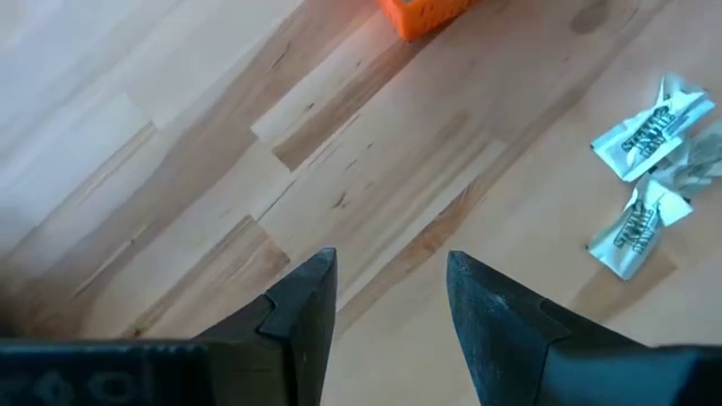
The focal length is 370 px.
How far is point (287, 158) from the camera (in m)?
0.247
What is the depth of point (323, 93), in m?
0.252
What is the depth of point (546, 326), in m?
0.064
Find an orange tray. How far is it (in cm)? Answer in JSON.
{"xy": [410, 20], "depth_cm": 21.8}
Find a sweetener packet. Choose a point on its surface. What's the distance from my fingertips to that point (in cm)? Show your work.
Where the fingertips would meet: pixel (397, 270), depth ~ 11.0 cm
Sweetener packet: pixel (637, 142), depth ~ 22.8 cm
Forward = object depth - fingertip depth = 22.8 - 11.0 = 11.8 cm
Right of the fingertips ~ 16.3 cm
Down from the fingertips ~ -5.9 cm
Distance = sqrt(forward**2 + right**2 + down**2) = sqrt(11.8**2 + 16.3**2 + (-5.9)**2) = 21.0 cm
